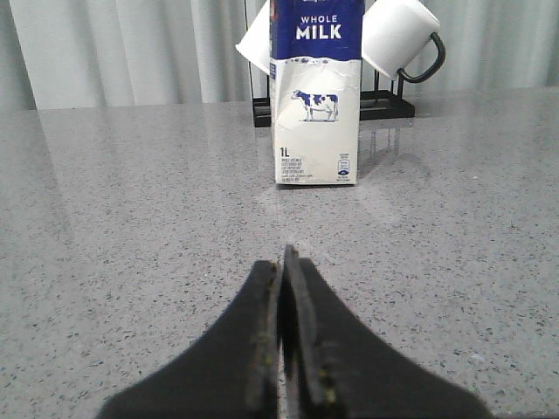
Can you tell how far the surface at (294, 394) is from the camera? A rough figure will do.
0.09 m
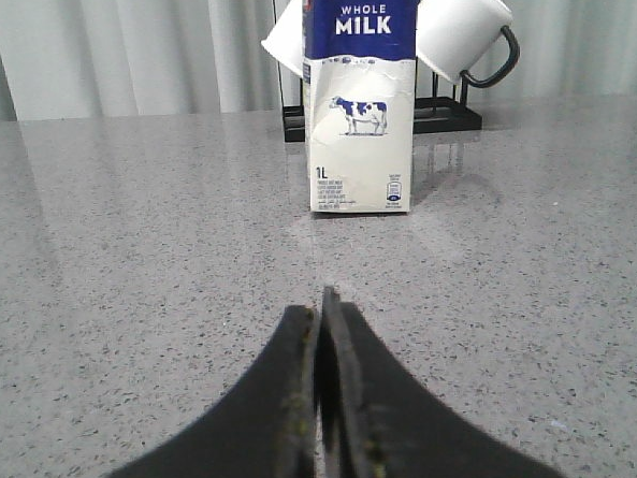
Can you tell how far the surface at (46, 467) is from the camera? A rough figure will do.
0.20 m
